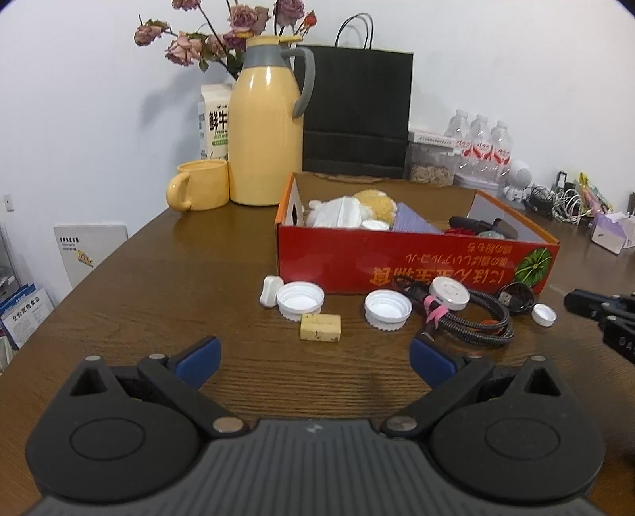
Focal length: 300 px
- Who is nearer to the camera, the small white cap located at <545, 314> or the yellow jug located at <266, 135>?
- The small white cap sits closer.
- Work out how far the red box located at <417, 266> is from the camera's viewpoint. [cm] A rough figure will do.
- Maybe 27 cm.
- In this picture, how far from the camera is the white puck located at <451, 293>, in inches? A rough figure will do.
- About 10 in.
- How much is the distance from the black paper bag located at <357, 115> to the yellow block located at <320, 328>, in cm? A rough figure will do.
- Around 50 cm, point to point.
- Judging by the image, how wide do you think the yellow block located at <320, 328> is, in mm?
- Maybe 32 mm.
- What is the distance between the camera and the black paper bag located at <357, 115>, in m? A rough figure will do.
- Around 0.57 m.
